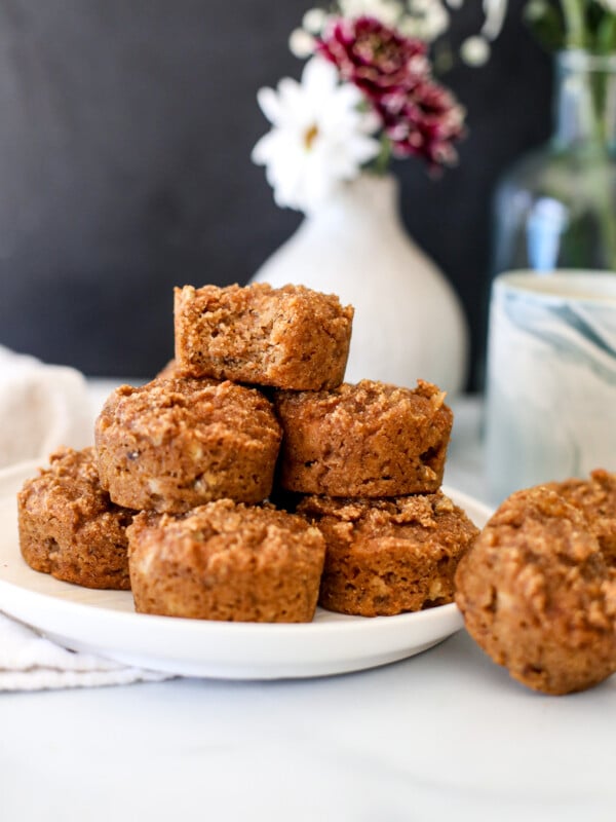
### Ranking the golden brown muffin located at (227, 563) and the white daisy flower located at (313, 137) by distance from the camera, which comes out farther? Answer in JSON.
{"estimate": "white daisy flower"}

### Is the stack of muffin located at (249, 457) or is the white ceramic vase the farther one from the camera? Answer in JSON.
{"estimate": "white ceramic vase"}

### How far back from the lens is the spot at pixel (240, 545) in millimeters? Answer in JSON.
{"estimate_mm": 530}

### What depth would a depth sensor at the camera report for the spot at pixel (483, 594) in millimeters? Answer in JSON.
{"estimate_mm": 531}

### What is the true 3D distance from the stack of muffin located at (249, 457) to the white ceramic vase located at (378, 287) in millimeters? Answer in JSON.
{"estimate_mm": 243}

